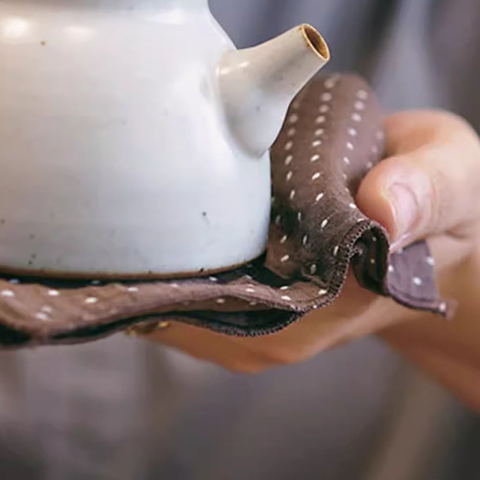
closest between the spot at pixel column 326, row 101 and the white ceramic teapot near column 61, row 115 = The white ceramic teapot near column 61, row 115
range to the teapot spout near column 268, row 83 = 34 cm
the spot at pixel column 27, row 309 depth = 30 cm
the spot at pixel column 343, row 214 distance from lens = 35 cm
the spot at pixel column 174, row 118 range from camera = 33 cm
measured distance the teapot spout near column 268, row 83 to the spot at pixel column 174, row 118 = 3 cm
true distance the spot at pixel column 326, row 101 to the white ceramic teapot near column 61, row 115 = 14 cm
